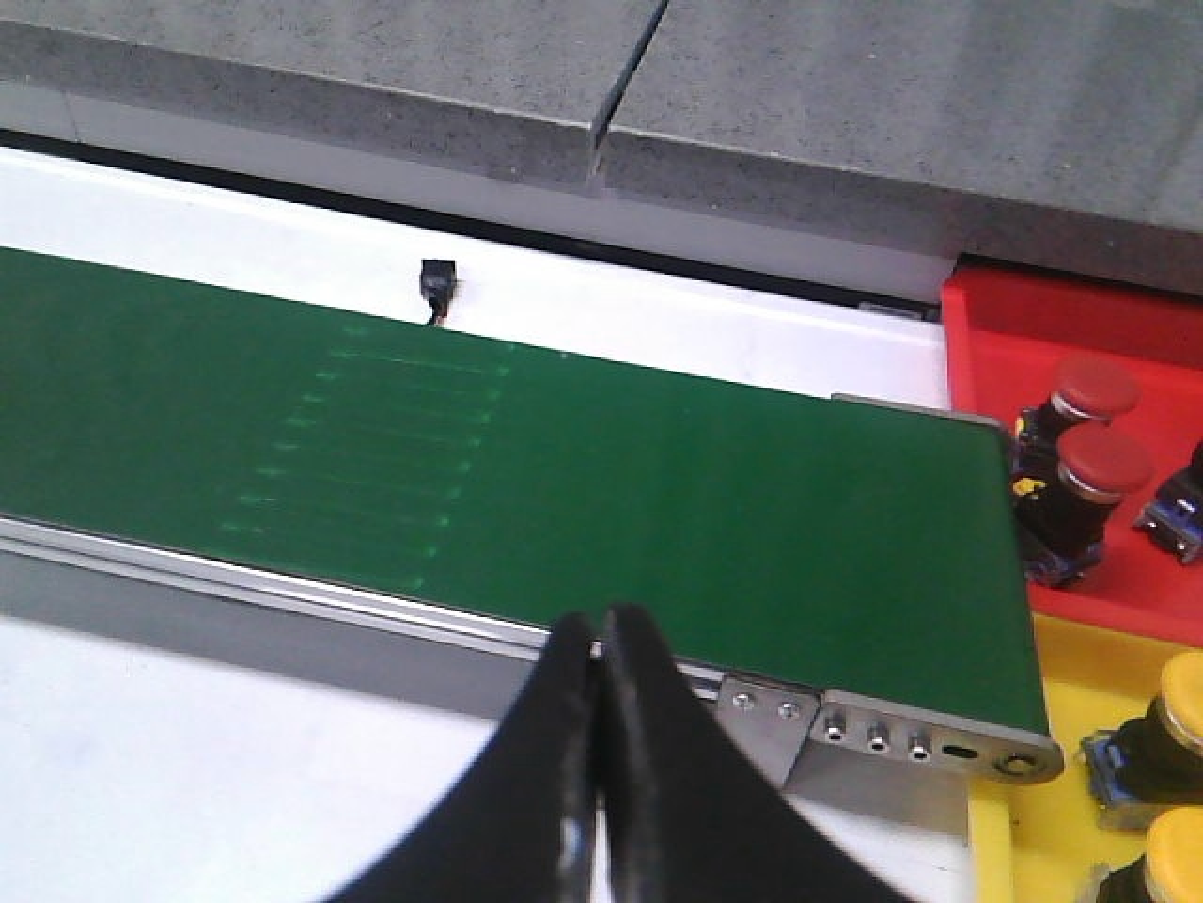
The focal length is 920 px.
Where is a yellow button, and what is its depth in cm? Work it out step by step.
Pixel: (1185, 668)
Edge pixels: (1181, 653), (1181, 725)
Size in pixels = 725 - 653 = 72 px
Physical size: about 2.5 cm
Distance = focal length * physical size / size in pixels = 920 * 2.5 / 72 = 31.9 cm
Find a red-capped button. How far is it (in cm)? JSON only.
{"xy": [1100, 456], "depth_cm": 39.2}
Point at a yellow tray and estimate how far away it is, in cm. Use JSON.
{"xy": [1038, 838], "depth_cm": 35.3}
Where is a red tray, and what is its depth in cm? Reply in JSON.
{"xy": [1012, 324], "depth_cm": 56.7}
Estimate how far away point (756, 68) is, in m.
0.605
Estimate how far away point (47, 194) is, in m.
0.611
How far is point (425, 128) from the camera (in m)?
0.556
